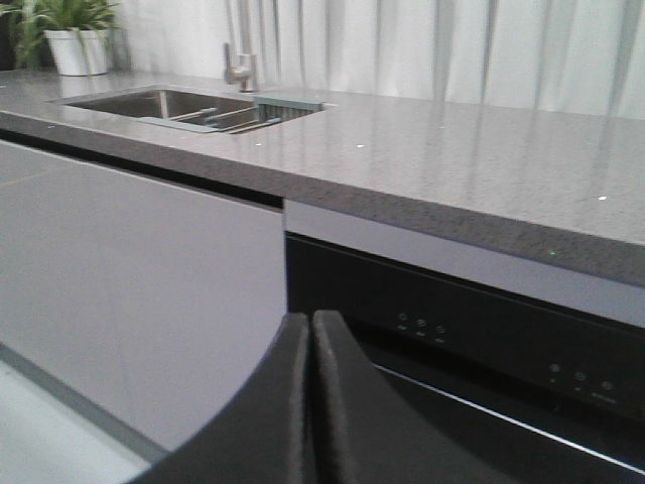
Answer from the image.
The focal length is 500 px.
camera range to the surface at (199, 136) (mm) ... 849
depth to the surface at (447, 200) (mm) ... 568
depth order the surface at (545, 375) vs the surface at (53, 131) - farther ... surface at (53, 131)
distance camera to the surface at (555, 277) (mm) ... 523
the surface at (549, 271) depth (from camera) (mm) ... 524
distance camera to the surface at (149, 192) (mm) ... 856
